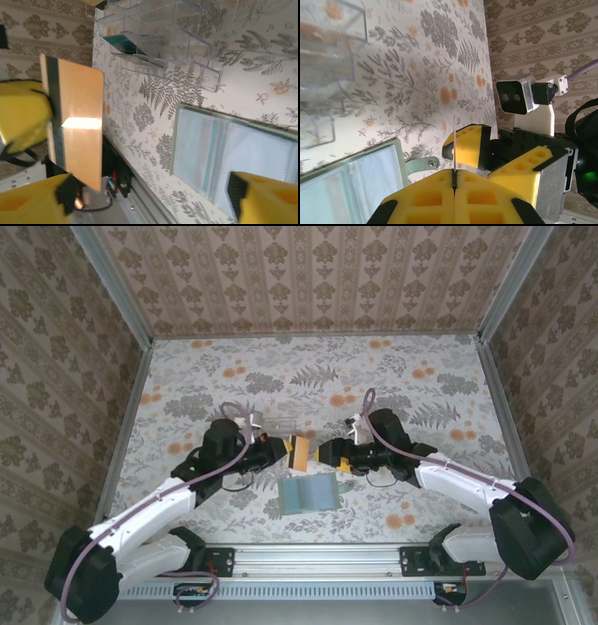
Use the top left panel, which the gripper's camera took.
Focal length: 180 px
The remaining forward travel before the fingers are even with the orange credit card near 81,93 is 2.6cm.
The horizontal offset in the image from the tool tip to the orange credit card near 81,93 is 3.9cm left.
